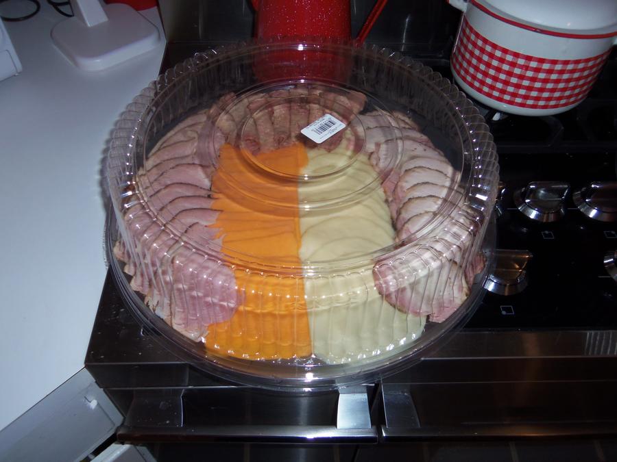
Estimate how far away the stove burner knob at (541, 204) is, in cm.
63.1
